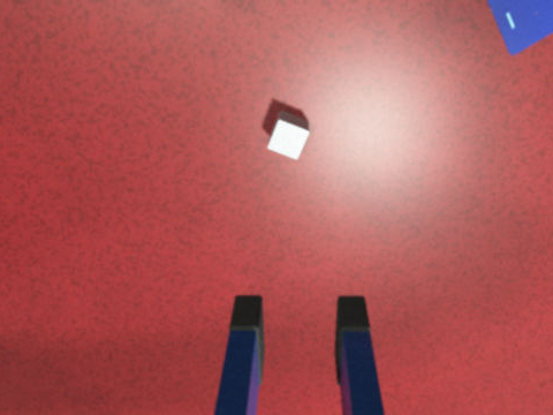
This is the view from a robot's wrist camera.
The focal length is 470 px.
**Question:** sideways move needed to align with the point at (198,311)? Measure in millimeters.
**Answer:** 93 millimeters to the left

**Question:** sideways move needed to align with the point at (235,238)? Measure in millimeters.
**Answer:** 54 millimeters to the left

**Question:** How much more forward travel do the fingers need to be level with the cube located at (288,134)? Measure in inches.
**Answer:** around 7.1 inches

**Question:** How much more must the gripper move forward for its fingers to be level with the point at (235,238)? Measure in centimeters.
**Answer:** around 20.1 centimeters

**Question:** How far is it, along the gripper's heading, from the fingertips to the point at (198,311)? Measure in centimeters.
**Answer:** around 20.1 centimeters

